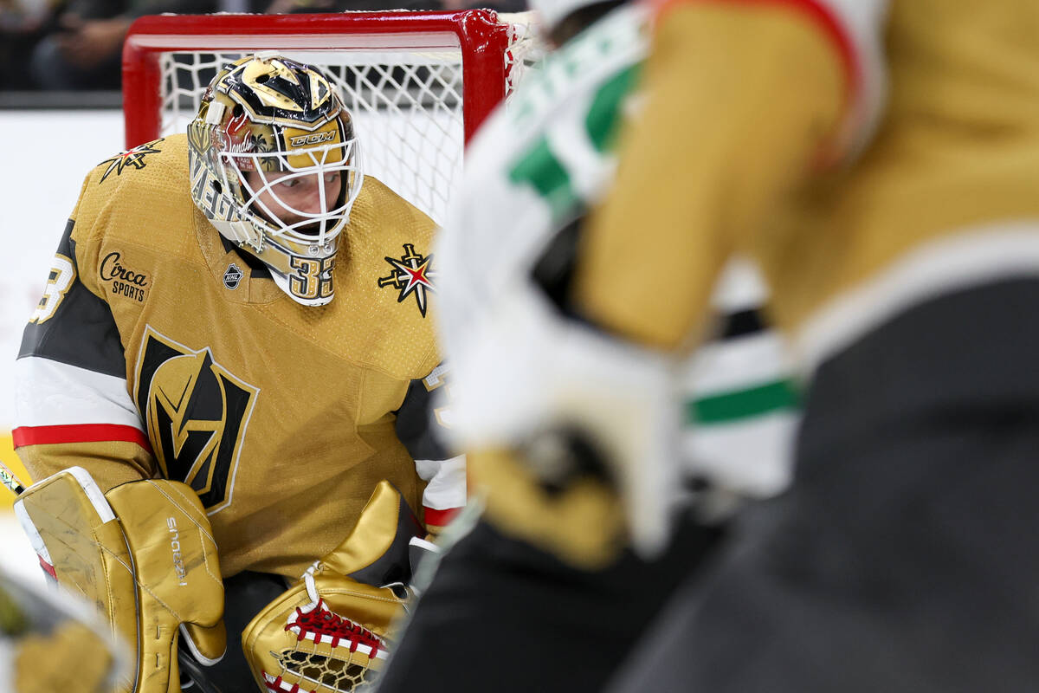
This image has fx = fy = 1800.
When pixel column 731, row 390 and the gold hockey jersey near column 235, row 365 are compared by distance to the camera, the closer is pixel column 731, row 390.
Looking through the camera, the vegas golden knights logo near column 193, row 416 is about two hundred forty-eight centimetres away.
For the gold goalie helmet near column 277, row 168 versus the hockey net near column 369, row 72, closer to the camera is the gold goalie helmet.
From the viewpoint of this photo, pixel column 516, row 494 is one hundred thirty-three centimetres away.
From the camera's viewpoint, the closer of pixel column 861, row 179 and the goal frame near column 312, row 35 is pixel column 861, row 179.
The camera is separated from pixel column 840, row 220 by one hundred thirty-three centimetres.
